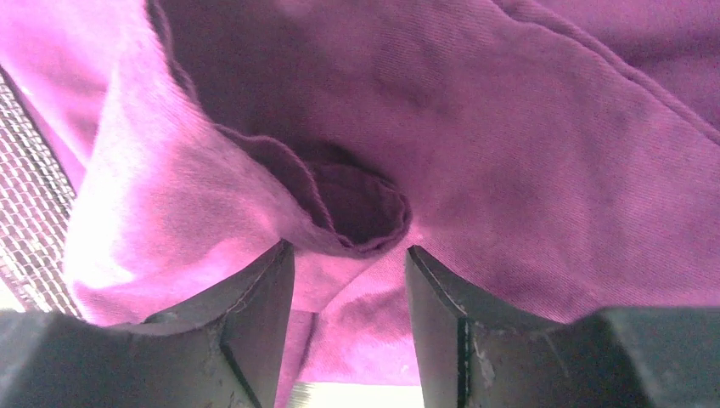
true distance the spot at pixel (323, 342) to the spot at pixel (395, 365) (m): 0.045
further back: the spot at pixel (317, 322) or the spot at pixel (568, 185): spot at pixel (317, 322)
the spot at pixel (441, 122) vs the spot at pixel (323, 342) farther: spot at pixel (323, 342)
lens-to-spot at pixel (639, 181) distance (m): 0.112
